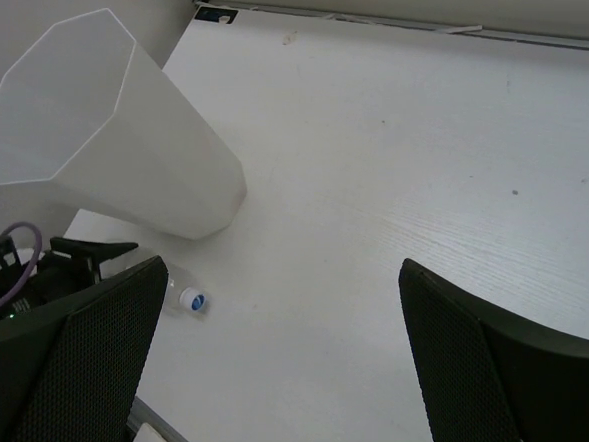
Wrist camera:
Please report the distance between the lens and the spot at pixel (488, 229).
Looks like 47.6 cm.
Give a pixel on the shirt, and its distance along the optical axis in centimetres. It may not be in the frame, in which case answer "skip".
skip
